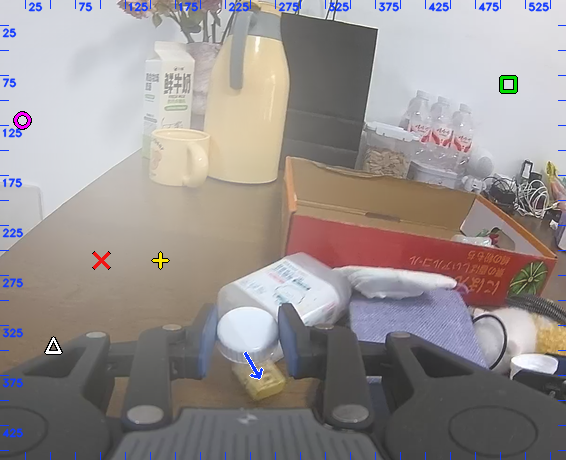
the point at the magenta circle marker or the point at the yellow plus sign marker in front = the point at the yellow plus sign marker
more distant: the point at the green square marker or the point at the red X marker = the point at the green square marker
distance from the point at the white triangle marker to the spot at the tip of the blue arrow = 149 mm
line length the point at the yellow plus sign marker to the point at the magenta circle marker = 801 mm
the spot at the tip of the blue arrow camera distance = 207 mm
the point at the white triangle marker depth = 202 mm
